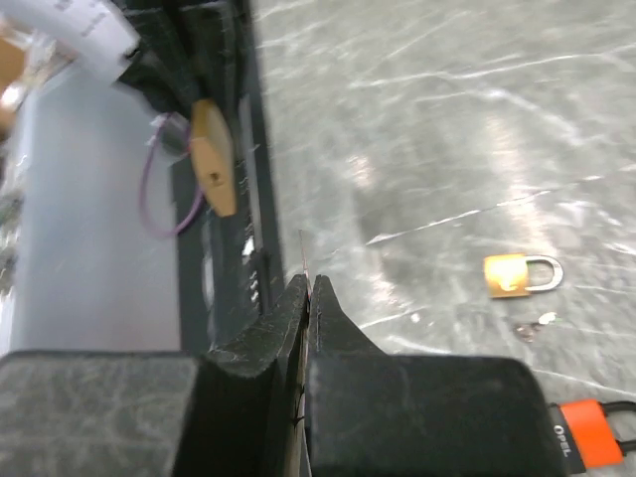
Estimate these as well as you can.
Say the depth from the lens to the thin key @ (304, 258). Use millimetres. Close to 437mm.
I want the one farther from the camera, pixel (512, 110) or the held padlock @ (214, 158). pixel (512, 110)
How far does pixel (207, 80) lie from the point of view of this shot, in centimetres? 24.4cm or so.
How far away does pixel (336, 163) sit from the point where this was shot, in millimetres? Looks like 449mm.
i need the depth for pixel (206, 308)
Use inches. Maybe 18.7in.
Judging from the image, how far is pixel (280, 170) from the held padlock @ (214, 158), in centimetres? That's roughly 26.9cm.
